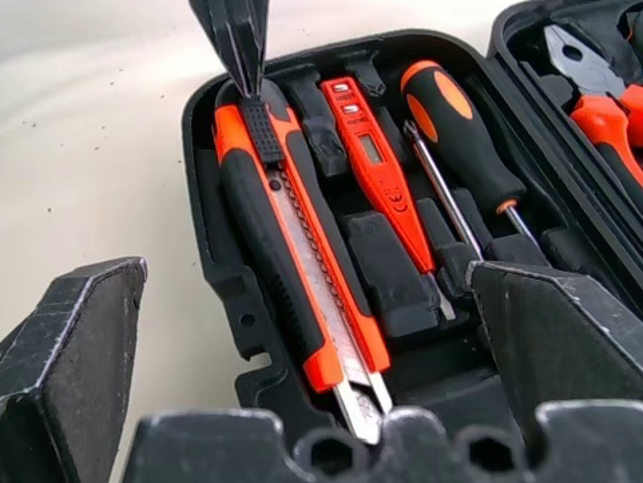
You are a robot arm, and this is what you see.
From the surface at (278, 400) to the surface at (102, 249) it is 11.0 cm.
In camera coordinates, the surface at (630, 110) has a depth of 23.8 cm.
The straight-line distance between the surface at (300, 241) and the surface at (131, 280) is 11.2 cm.
